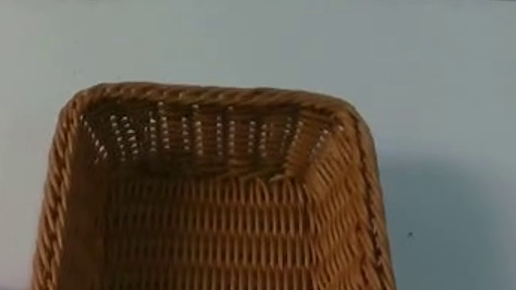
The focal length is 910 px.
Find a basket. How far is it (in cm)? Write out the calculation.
Location: (44, 259)
Edges: (32, 275), (394, 275)
Size in pixels = 394 - 32 = 362 px
Actual size: about 20.1 cm
Depth = focal length * actual size / size in pixels = 910 * 20.1 / 362 = 50.5 cm
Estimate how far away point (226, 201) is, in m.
0.612
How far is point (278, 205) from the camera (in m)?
0.610
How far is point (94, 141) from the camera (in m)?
0.597
